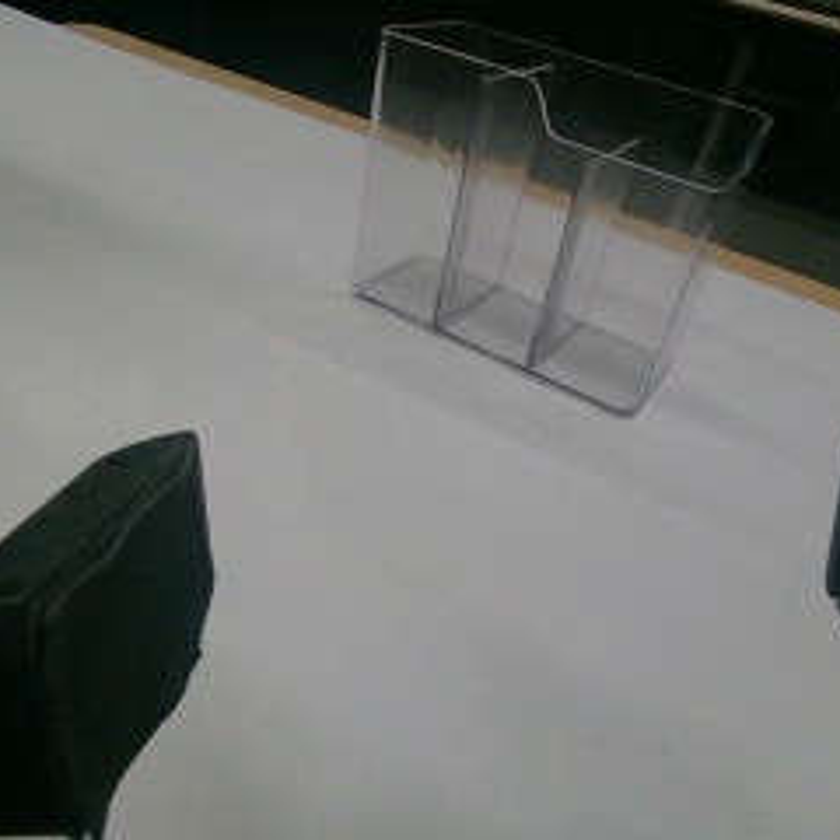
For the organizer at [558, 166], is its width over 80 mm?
yep
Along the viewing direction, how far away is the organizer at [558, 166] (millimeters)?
246 mm
